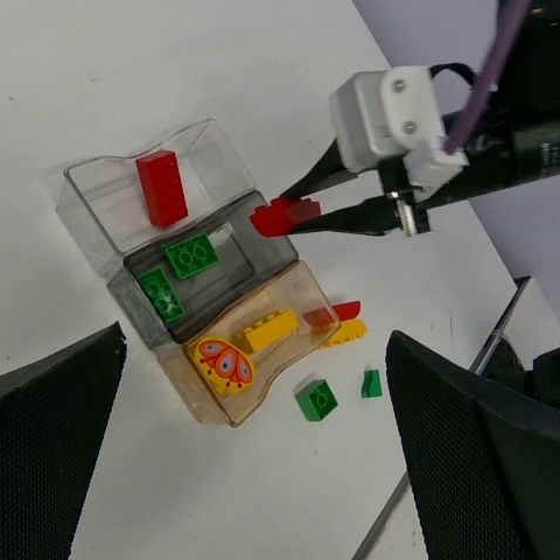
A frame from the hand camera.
Prompt: How wide do my fingers need to spread to hold the green square lego at column 316, row 401? Use millimeters. Roughly is fine.
Response: 38

Prompt: How far off is the yellow lego brick at column 275, row 326 from whoever took this picture? Use millimeters. Roughly is fine.
Response: 453

Prompt: How far is the yellow lego brick at column 275, row 326 located from the green square lego at column 316, row 401? Use millimeters. Roughly is fine.
Response: 93

Prompt: Estimate depth: the green square lego at column 316, row 401. Use millimeters. Roughly is fine.
Response: 473

